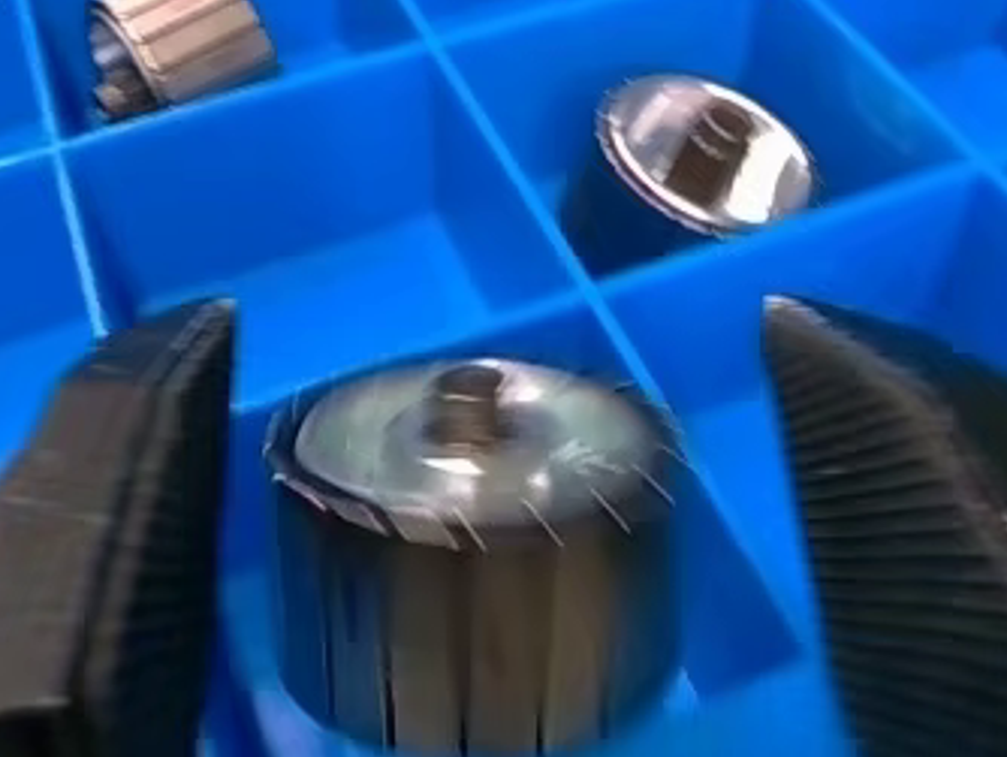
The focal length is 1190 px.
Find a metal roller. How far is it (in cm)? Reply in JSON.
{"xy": [471, 508], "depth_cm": 9.2}
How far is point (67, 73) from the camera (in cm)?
19.6
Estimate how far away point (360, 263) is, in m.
0.182
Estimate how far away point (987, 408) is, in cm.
7.7
